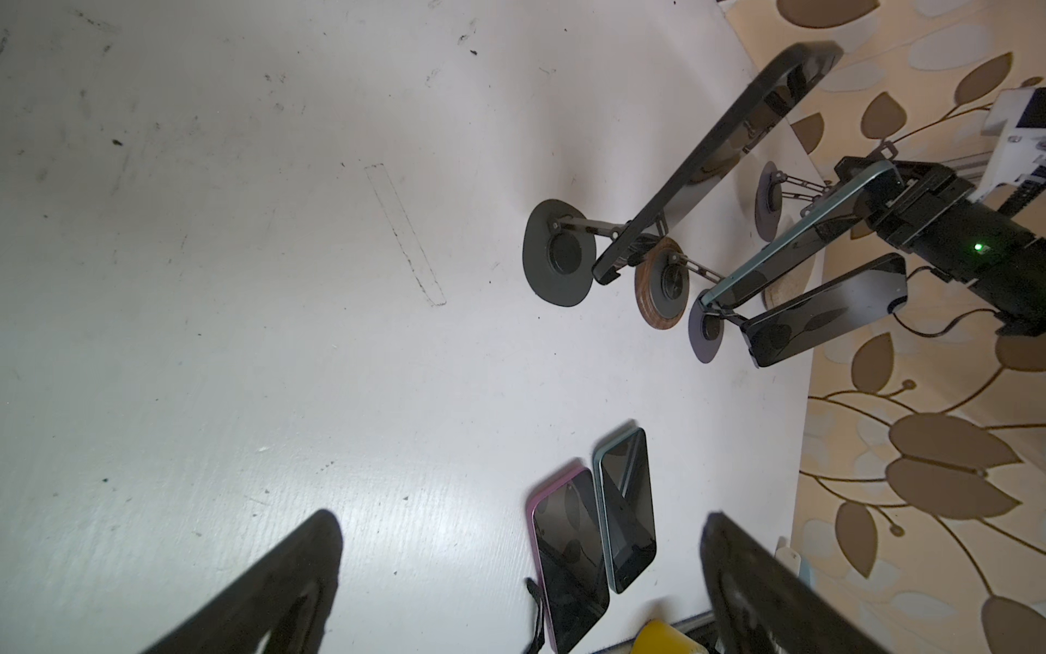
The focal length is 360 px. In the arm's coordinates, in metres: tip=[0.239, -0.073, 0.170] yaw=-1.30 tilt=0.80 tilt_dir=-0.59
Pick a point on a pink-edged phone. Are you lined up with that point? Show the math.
Pink-edged phone: at (561, 507)
Where the gripper would land if lowered vertically: (360, 420)
Offset right in the image ≈ 0.157 m
Offset up in the image ≈ -0.088 m
Image right, in the arm's axes = (cos(yaw), sin(yaw)) = (cos(-1.30), sin(-1.30)) = (0.267, -0.964)
Image up, in the arm's axes = (-sin(yaw), cos(yaw)) = (0.964, 0.267)
Move = offset right × image right + offset up × image up = 0.157 × (0.267, -0.964) + (-0.088) × (0.964, 0.267) = (-0.043, -0.175) m
Goal = tip + move = (0.239, -0.073) + (-0.043, -0.175) = (0.196, -0.248) m
Distance to move = √((-0.043)² + (-0.175)²) = 0.180 m
Lined up (within 0.02 m)? 0.180 ≥ 0.02, so no
